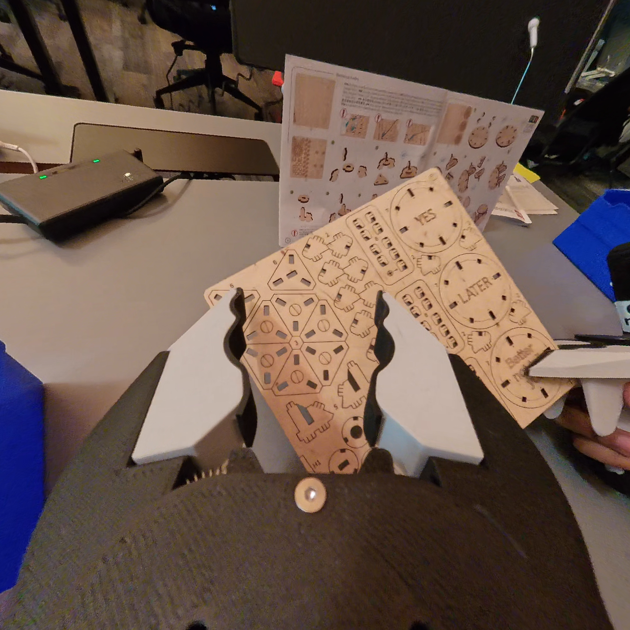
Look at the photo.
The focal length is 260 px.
| the black power brick at column 78, row 194 vs the spot at pixel column 8, row 569 farther | the black power brick at column 78, row 194 |
| the spot at pixel column 614, row 450 depth value | 8 inches |
| farther from lens, the thin laser-cut plywood parts sheet at column 402, row 289 or the grey table at column 136, row 272 | the grey table |
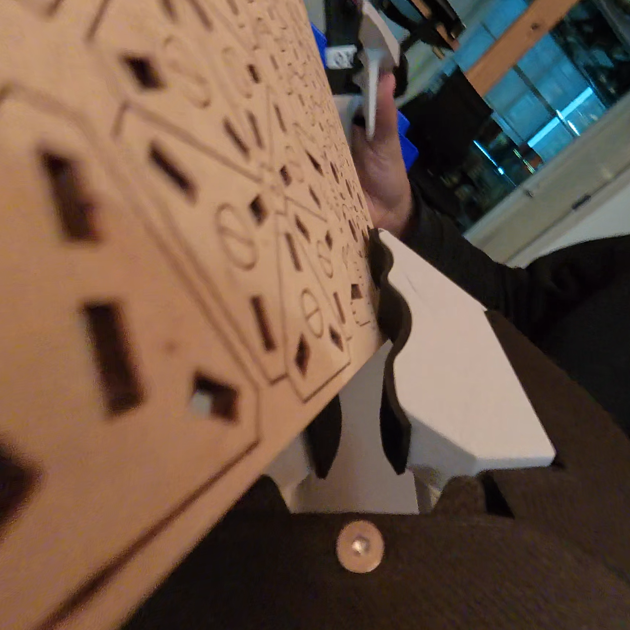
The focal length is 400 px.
| the spot at pixel column 300, row 194 vs the laser-cut plywood sheet at column 97, row 158 farther | the spot at pixel column 300, row 194 |
| the spot at pixel column 370, row 87 depth value | 9 inches |
| farther from lens, the spot at pixel column 386, row 10 or the spot at pixel column 291, row 173 | the spot at pixel column 386, row 10 |
